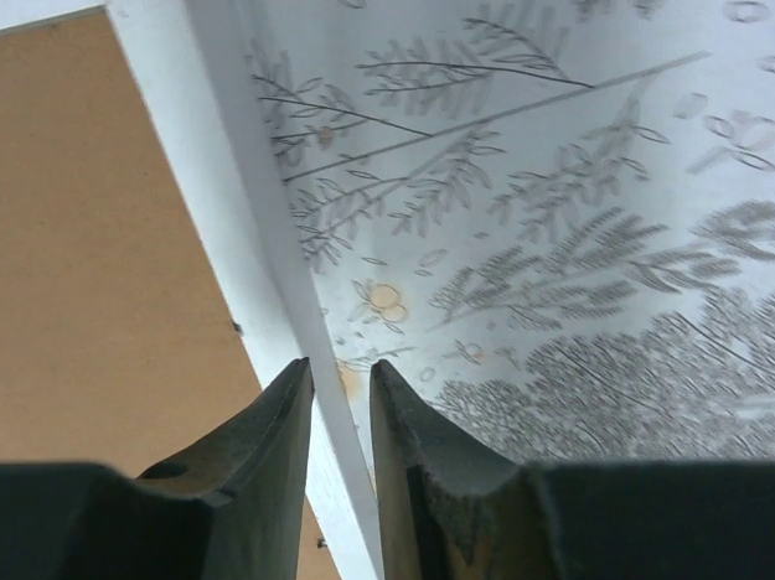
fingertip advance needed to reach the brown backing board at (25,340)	32 mm
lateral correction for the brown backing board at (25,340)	left
